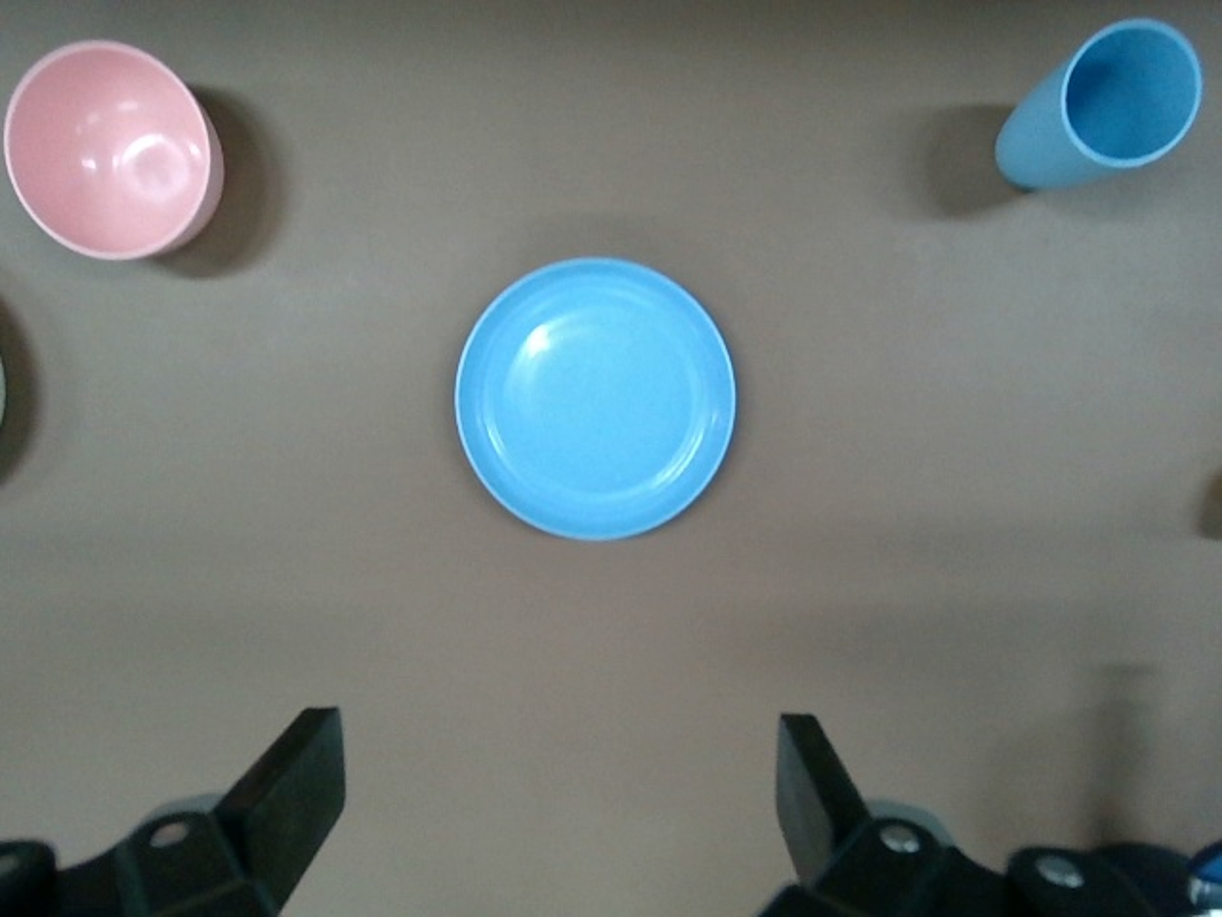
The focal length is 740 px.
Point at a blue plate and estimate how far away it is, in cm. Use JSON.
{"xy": [596, 373], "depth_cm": 53.8}
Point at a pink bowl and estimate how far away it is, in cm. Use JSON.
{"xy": [111, 148], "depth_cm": 51.8}
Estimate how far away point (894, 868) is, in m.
0.10
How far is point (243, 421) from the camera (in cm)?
55.4
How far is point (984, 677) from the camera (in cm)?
56.4
